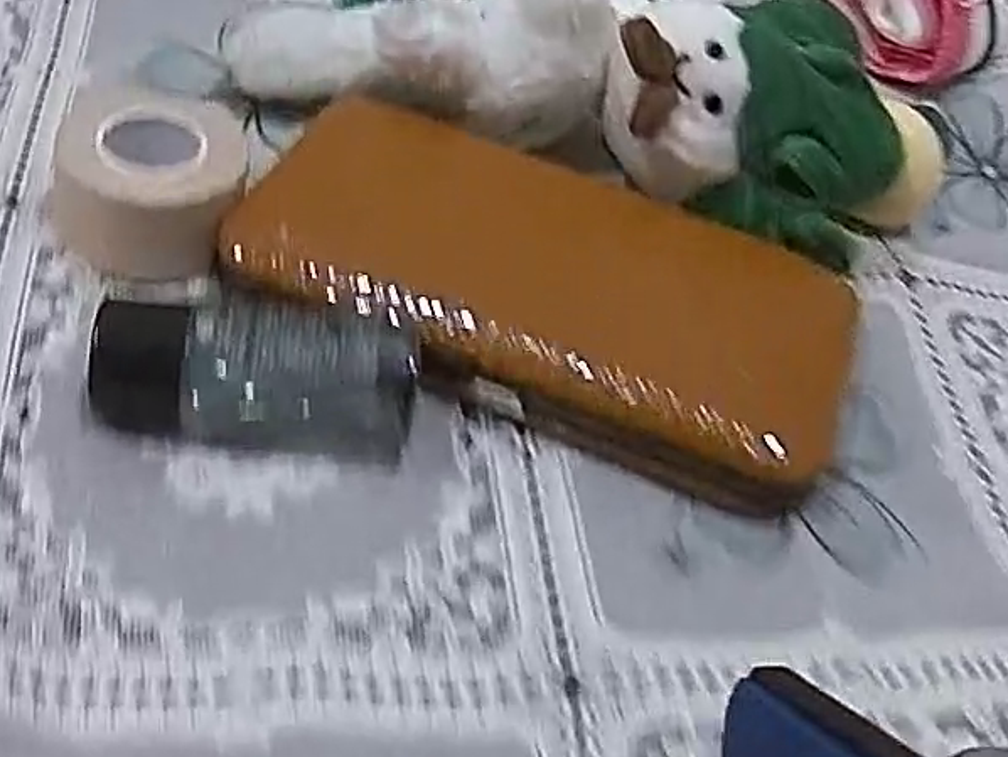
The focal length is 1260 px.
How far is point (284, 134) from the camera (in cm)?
34.6
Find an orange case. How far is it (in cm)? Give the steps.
Position in the image: (671, 343)
Endpoints: (260, 183), (838, 408)
Span in the image = √((838 - 260)² + (408 - 183)²) = 620 px
Real span ≈ 14.7 cm
Distance from the camera = focal length × real span / span in the image = 1260 × 14.7 / 620 = 29.9 cm
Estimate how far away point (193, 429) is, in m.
0.262
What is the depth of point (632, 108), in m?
0.301
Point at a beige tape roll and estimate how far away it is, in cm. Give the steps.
Position in the image: (147, 174)
Endpoints: (52, 167), (231, 203)
Span in the image = √((231 - 52)² + (203 - 167)²) = 183 px
Real span ≈ 4.3 cm
Distance from the camera = focal length × real span / span in the image = 1260 × 4.3 / 183 = 29.6 cm
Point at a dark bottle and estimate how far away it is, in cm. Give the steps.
Position in the image: (221, 373)
Endpoints: (90, 356), (415, 392)
Span in the image = √((415 - 90)² + (392 - 356)²) = 327 px
Real span ≈ 6.7 cm
Distance from the camera = focal length × real span / span in the image = 1260 × 6.7 / 327 = 25.8 cm
